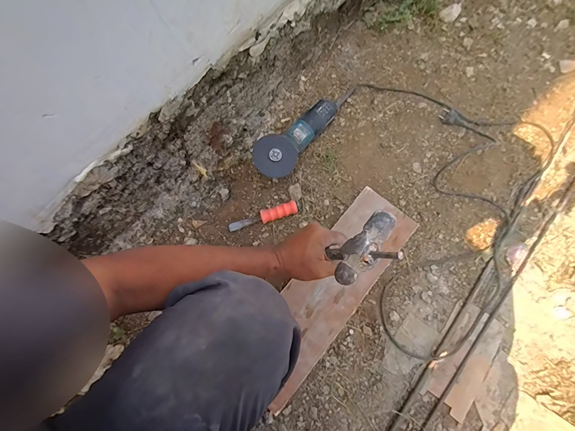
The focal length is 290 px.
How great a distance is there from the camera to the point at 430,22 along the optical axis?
0.89 metres

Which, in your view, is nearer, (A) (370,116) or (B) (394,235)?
(B) (394,235)

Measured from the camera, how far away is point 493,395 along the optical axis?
2.073 ft

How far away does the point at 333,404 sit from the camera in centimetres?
61.0

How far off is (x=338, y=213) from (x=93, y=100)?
1.801 ft

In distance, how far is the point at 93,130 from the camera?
447 millimetres

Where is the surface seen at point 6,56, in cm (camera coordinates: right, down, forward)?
(-27.4, -15.5, 27.7)

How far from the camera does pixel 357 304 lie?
669mm

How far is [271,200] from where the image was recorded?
2.484ft

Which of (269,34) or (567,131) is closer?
(269,34)

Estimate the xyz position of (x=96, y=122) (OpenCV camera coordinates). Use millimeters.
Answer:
(-294, -143, 442)

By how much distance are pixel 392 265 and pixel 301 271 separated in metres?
0.35

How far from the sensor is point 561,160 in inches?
31.62

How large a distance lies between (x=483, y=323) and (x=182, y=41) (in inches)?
32.40

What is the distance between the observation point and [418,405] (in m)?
0.62

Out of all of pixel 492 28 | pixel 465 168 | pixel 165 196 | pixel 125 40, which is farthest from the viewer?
pixel 492 28

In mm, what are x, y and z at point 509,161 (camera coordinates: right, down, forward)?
(568, -137, 798)

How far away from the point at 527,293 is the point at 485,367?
20.4 centimetres

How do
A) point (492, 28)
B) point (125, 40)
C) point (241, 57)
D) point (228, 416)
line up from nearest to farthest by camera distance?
1. point (228, 416)
2. point (125, 40)
3. point (241, 57)
4. point (492, 28)

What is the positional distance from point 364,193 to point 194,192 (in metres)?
0.43

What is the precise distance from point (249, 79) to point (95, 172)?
0.39 meters

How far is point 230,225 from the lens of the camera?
72.4 centimetres

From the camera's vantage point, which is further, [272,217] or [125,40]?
[272,217]
